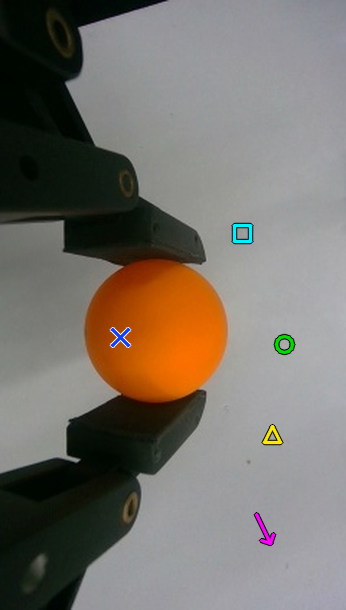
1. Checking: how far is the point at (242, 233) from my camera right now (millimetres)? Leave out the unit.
193
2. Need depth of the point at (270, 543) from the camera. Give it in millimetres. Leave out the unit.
186
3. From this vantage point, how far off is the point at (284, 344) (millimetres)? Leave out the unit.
193
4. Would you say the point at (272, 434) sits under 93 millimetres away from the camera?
Nope.
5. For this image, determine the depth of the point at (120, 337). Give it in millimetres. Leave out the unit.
86
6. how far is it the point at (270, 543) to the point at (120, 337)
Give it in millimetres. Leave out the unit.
182
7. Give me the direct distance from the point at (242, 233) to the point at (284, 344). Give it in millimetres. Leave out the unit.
73
